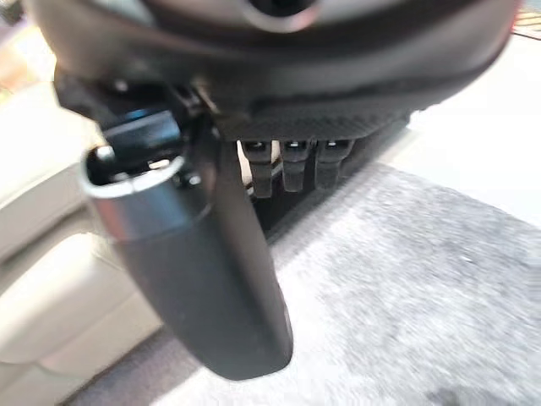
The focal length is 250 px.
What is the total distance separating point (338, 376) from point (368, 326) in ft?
0.344

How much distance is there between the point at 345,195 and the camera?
2.216ft

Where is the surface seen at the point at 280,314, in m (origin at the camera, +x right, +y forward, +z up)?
(0.004, 0.098, -0.040)

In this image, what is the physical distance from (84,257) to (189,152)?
1.618ft

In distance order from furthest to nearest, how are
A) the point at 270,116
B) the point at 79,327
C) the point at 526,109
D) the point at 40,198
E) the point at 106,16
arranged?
the point at 526,109
the point at 79,327
the point at 40,198
the point at 270,116
the point at 106,16

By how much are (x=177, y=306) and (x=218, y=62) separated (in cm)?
6.9

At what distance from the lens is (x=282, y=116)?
6.5cm

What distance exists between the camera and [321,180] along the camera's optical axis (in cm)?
14.2

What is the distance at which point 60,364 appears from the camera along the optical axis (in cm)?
50.4

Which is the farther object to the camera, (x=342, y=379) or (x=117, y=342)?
(x=117, y=342)

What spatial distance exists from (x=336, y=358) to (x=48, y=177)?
0.572 metres

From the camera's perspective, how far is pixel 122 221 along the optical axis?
0.209ft

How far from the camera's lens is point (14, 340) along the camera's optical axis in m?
0.433

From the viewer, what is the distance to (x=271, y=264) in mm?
98

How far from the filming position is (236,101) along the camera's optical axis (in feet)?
0.199

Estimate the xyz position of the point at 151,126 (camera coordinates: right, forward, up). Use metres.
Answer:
(-0.029, 0.063, 0.021)

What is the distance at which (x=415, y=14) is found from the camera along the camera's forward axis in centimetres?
4.5

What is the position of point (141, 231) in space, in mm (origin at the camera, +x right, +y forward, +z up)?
(-33, 65, -5)

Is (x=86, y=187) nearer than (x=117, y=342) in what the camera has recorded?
Yes

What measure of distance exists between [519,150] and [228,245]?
2.452 feet

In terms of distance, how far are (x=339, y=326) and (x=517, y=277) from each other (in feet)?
1.030

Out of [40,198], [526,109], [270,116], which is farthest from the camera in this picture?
[526,109]
